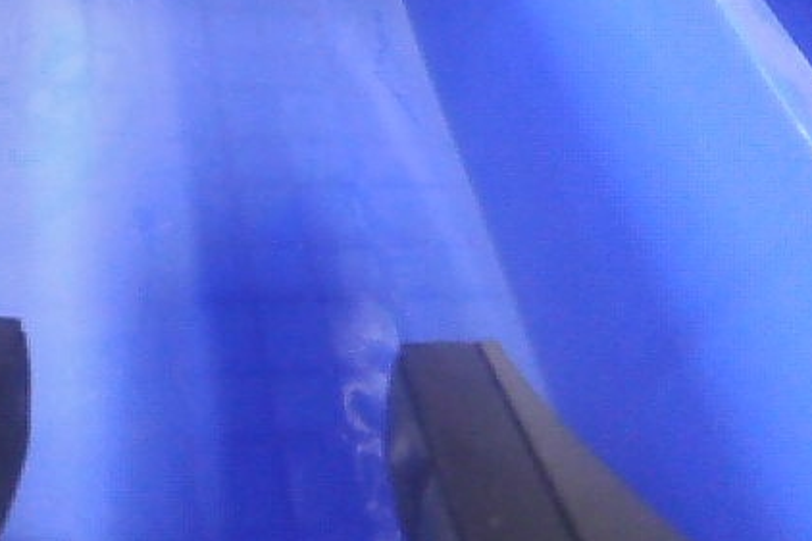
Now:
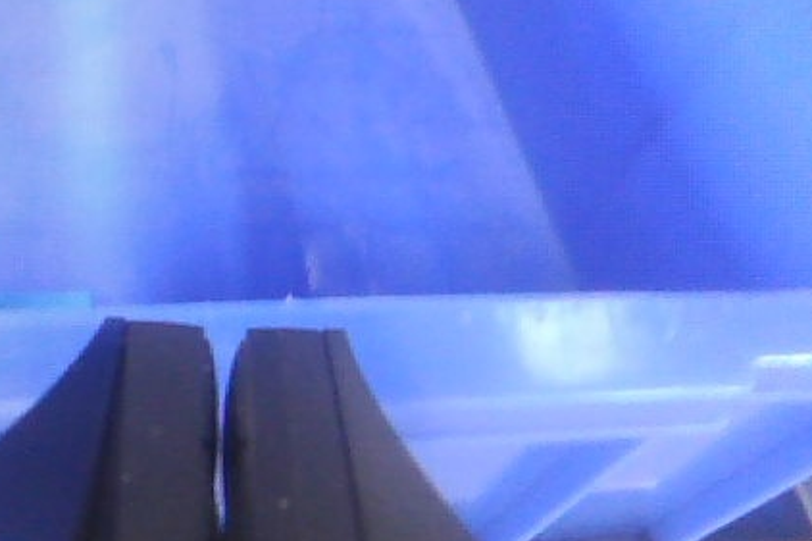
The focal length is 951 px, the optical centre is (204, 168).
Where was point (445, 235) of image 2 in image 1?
hidden
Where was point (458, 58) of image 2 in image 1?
[458, 217]
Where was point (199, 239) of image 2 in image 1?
[173, 458]
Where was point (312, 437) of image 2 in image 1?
on the gripper
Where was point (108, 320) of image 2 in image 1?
on the gripper
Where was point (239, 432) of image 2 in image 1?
on the gripper
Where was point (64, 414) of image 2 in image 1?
on the gripper
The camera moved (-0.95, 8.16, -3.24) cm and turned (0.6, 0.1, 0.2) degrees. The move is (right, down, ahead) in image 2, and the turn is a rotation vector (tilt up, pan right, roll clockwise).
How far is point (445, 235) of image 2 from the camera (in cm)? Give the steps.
In image 1: hidden, so can't triangulate
Estimated depth ~ 40.2 cm
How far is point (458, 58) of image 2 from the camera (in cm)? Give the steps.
In image 1: (458, 217)
Lens distortion: small
With the camera's turn undone = (458, 217) rotated by (-0.6, -0.1, -0.2) degrees = (457, 226)
Disparity in y = 226 - 58 = 168 px
Pixels from centre = 226 - 168 = 58 px
Depth = (focal length * move down - pixels from centre * move ahead) / disparity = (951 * 8.16 - 58 * (-3.24)) / 168 = (7760.16 - (-187.92)) / 168 = 7948.08 / 168 = 47.3 cm
